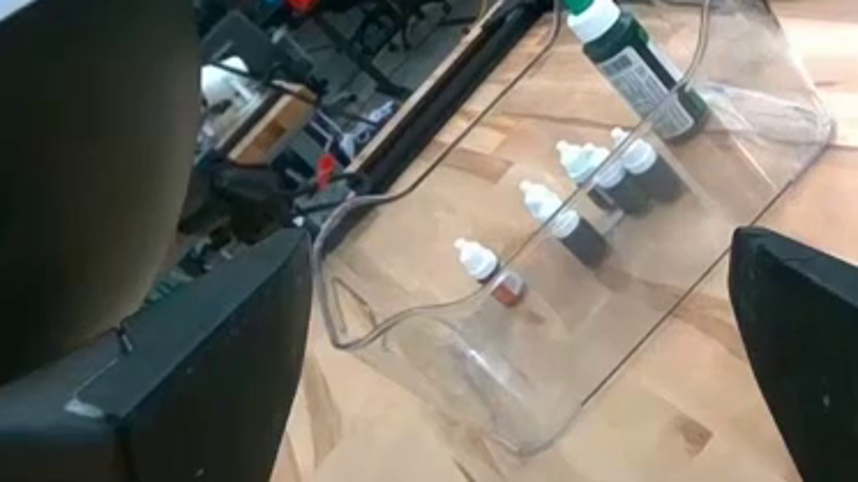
* **forward reach from the jaw tips to the bottle at (633, 63):** 280 mm
* **left/right shift for the bottle at (633, 63):** Right by 73 mm
